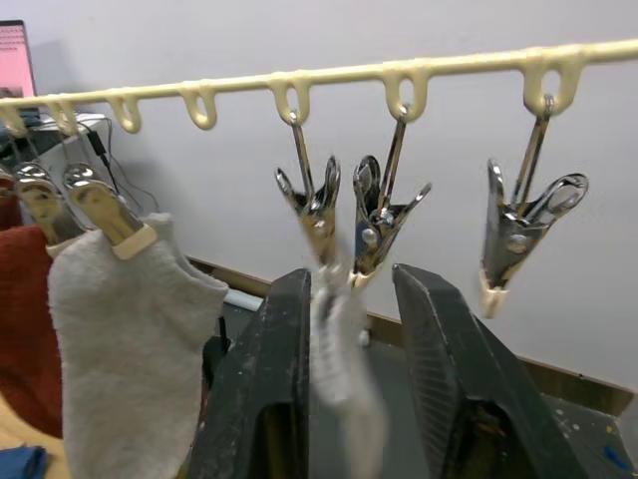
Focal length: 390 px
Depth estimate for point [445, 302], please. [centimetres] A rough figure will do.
8
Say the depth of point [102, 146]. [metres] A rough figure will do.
1.00
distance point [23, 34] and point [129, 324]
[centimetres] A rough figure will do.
117
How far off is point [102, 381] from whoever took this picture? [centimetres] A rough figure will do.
21
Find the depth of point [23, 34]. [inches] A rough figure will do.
39
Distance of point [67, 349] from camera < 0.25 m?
yes
